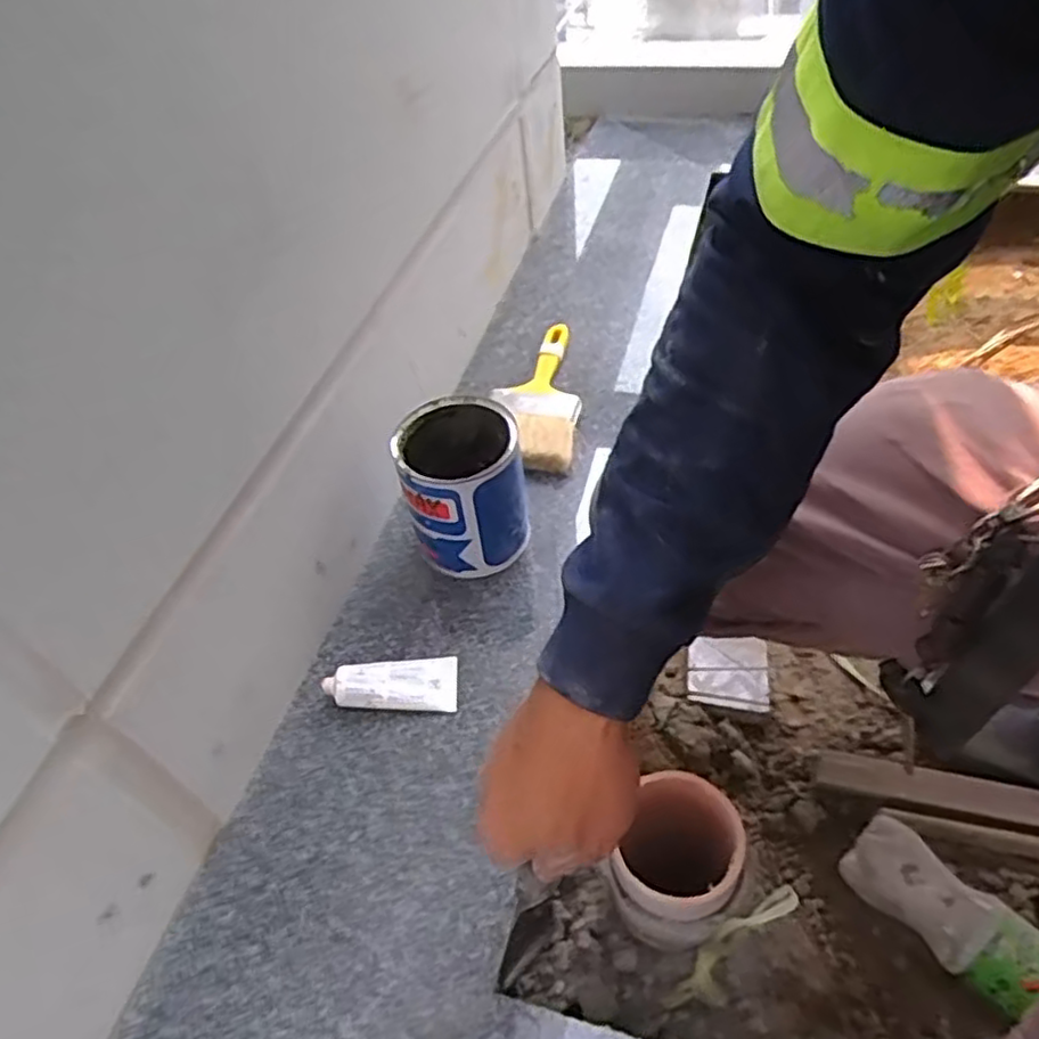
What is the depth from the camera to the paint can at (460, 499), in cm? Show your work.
Opposite edges: (460, 395), (460, 579)
True size across the line of sight ≈ 15.5 cm
Size in pixels = 579 - 395 = 184 px
Focal length ≈ 750 px
Depth = focal length × true size / size in pixels = 750 × 15.5 / 184 = 63.2 cm
